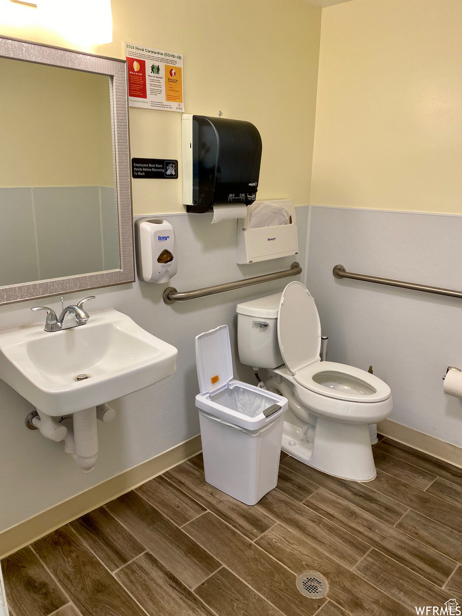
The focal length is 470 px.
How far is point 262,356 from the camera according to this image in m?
2.25

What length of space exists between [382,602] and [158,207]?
5.28 ft

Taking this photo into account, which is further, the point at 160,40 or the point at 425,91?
the point at 425,91

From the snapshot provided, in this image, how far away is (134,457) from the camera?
6.68ft

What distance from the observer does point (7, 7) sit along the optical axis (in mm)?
1349

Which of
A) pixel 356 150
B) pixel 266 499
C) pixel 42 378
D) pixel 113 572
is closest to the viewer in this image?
pixel 42 378

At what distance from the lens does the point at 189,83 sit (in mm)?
1876

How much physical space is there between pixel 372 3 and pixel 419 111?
56 centimetres

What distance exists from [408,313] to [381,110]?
0.98m

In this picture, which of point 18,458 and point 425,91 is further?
point 425,91

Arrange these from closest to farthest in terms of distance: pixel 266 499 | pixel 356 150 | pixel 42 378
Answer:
pixel 42 378 < pixel 266 499 < pixel 356 150

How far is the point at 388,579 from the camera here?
1622 millimetres

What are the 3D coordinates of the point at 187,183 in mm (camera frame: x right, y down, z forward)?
(-175, -504, 1911)

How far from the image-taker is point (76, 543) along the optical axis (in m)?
1.75

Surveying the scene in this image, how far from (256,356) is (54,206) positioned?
3.72 feet

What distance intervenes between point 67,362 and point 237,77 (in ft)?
4.58

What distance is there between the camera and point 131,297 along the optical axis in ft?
6.11

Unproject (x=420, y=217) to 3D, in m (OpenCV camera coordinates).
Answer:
(0.88, -0.42, 2.19)

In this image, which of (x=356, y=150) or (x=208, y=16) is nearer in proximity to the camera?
(x=208, y=16)

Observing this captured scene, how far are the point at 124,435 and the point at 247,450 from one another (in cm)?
52

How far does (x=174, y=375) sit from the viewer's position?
6.95 feet

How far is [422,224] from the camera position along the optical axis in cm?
219

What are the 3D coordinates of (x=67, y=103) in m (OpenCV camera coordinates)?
(-0.54, -0.68, 1.56)
